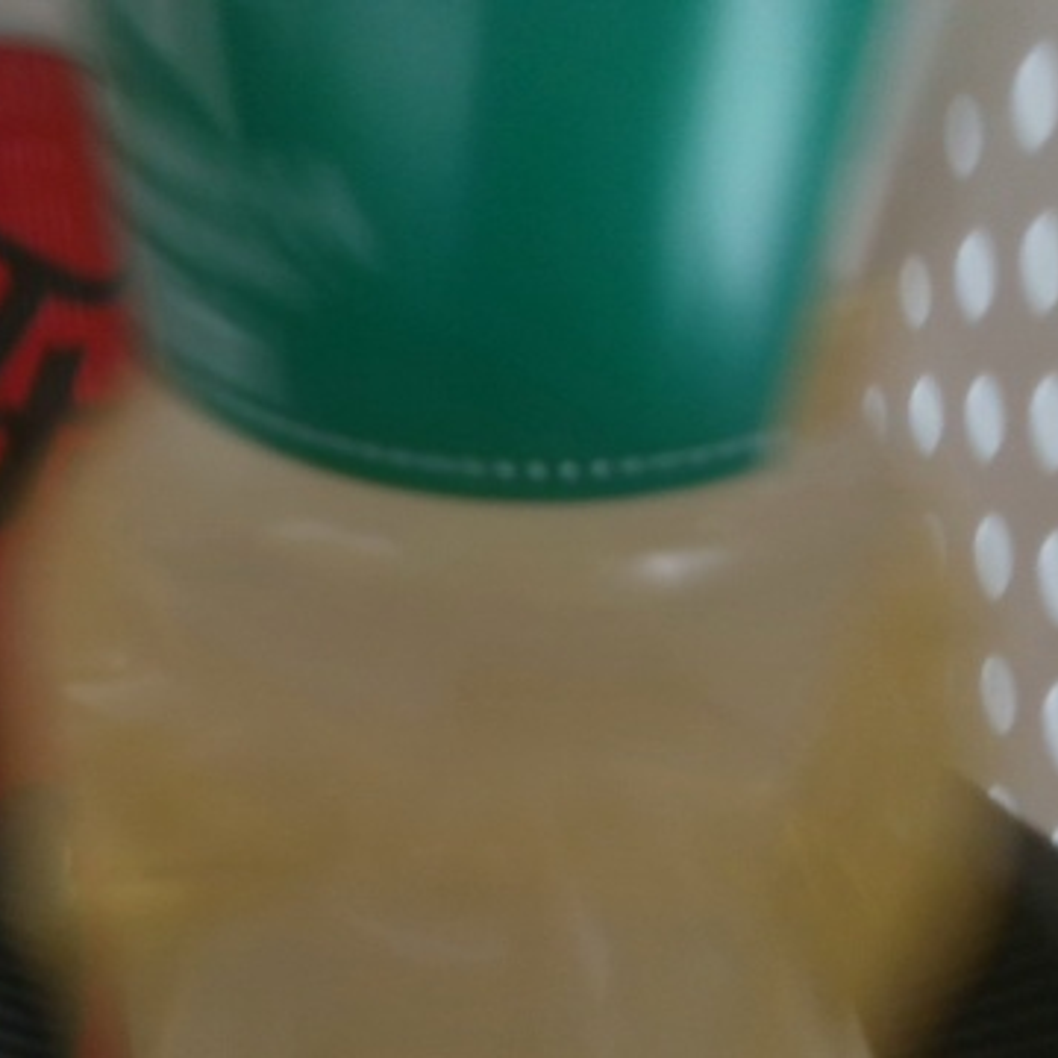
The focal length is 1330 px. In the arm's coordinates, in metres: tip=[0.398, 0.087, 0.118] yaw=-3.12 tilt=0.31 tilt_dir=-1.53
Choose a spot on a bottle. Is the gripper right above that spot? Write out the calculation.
Bottle: pixel (474, 645)
Where the gripper would land: (459, 681)
Offset right in the image ≈ 0.002 m
Offset up in the image ≈ 0.004 m
Image right, in the arm's axes = (cos(yaw), sin(yaw)) = (cos(-3.12), sin(-3.12)) = (-1.000, -0.022)
Image up, in the arm's axes = (-sin(yaw), cos(yaw)) = (0.022, -1.000)
Move = offset right × image right + offset up × image up = 0.002 × (-1.000, -0.022) + 0.004 × (0.022, -1.000) = (-0.002, -0.004) m
Target = tip + move = (0.398, 0.087) + (-0.002, -0.004) = (0.396, 0.083) m
Distance to move = √((-0.002)² + (-0.004)²) = 0.004 m
Lined up (within 0.02 m)? 0.004 < 0.02, so yes
